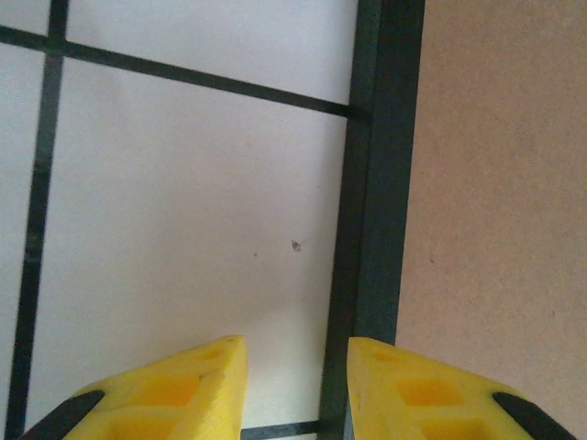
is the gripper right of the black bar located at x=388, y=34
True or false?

false

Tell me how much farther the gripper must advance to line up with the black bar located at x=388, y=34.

Roughly 0.05m.

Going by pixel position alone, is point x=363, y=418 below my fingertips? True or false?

True.

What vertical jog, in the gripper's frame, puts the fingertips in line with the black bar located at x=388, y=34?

0.07m up in the tool frame.

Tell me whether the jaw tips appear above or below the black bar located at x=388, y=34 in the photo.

In the photo, the jaw tips are below the black bar located at x=388, y=34.

